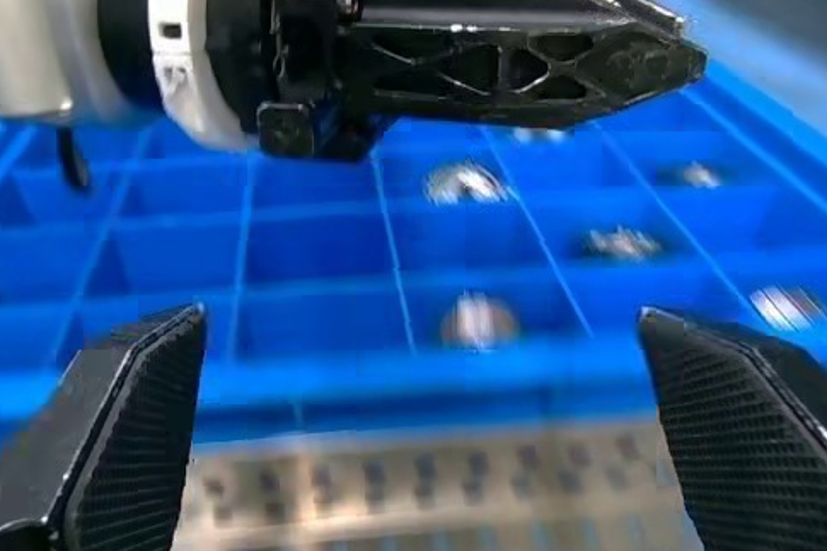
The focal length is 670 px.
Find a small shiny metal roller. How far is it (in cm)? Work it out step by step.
Location: (456, 183)
Edge pixels: (427, 183), (500, 180)
Size in pixels = √((500 - 427)² + (183 - 180)²) = 73 px
True size ≈ 3.1 cm
Depth = focal length × true size / size in pixels = 670 × 3.1 / 73 = 28.5 cm
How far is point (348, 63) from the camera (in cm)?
13.9
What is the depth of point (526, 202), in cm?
26.7
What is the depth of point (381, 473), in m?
0.187
